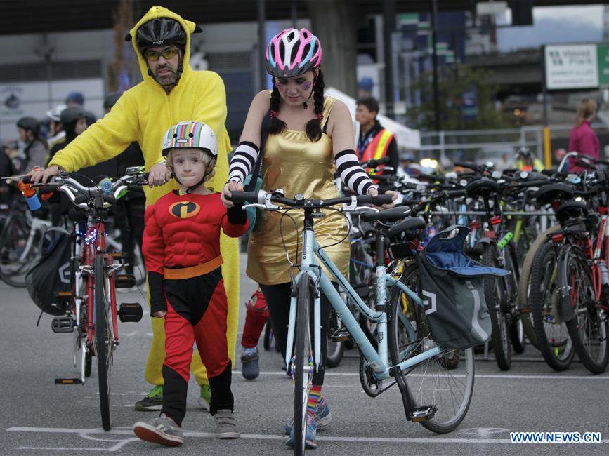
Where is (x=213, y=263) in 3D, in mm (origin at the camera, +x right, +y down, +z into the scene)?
(-468, 183, 11073)

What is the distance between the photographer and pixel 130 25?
66029 millimetres

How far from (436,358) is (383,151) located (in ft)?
28.7

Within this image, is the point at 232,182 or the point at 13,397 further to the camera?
the point at 13,397

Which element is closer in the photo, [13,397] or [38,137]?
[13,397]

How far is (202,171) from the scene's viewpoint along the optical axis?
1113 cm

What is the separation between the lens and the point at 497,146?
62.8 metres

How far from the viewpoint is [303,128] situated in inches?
432

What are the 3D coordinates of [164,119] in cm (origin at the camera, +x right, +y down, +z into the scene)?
(-80, -62, 1233)

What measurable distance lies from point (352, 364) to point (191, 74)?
13.3 feet

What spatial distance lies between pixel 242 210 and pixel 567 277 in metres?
4.32

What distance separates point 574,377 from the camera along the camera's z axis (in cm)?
1448

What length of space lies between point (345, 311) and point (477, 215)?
7.39 metres

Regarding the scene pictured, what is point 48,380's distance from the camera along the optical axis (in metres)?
15.0

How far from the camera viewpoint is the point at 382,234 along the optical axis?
11.3 metres

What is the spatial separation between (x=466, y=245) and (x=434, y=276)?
14.2 ft

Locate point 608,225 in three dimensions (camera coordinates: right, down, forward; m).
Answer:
(2.14, -0.02, 15.10)

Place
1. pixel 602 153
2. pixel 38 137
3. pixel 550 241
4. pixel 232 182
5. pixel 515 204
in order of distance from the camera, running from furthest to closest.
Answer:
pixel 602 153, pixel 38 137, pixel 515 204, pixel 550 241, pixel 232 182

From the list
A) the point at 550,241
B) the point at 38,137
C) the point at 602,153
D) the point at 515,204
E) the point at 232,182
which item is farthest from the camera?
the point at 602,153

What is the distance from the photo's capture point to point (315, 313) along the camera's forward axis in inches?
390

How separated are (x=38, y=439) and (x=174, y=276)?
50.4 inches

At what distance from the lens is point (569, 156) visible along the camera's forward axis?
18.6 m
